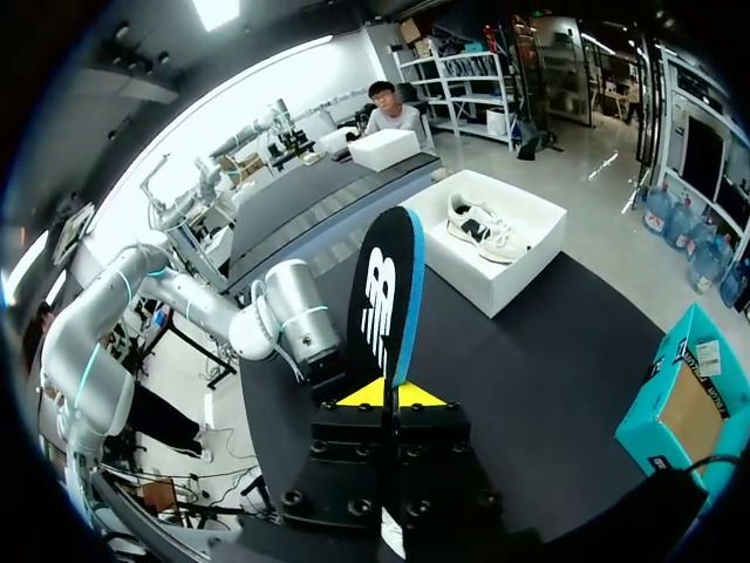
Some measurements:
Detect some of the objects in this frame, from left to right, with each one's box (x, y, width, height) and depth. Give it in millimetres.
white open box: [402, 170, 165, 148]; 443 mm
white metal shelf: [430, 121, 80, 21]; 3184 mm
white sneaker: [448, 192, 83, 72]; 627 mm
white metal shelf: [451, 94, 53, 12]; 2481 mm

